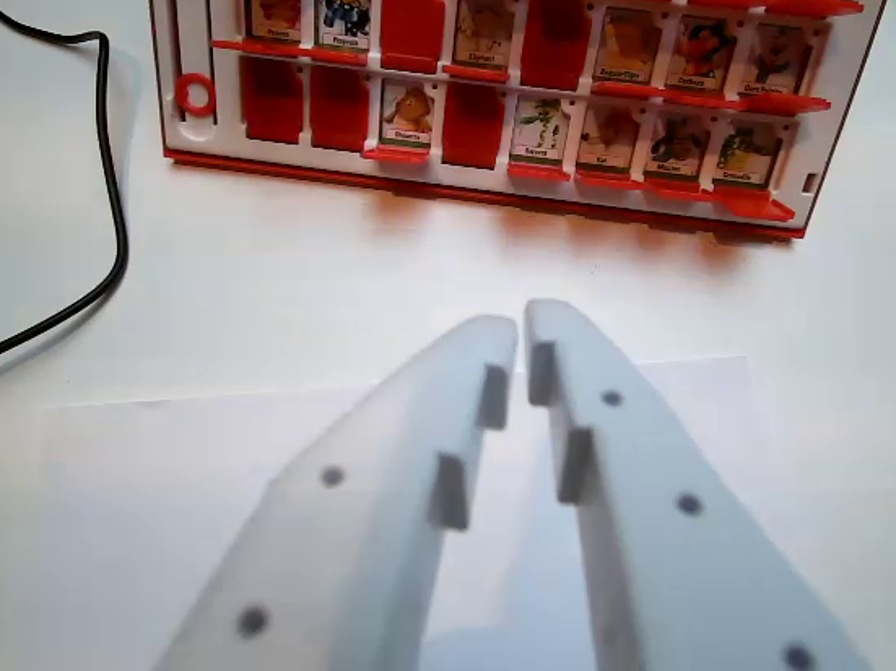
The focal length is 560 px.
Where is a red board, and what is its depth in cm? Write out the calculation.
Pixel: (181, 38)
Opposite edges: (156, 65), (862, 65)
Span in pixels = 862 − 156 = 706 px
Actual span ≈ 30.5 cm
Distance from the camera = focal length × actual span / span in pixels = 560 × 30.5 / 706 = 24.2 cm
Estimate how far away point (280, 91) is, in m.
0.261
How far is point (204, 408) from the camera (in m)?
0.233
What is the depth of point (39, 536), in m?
0.211
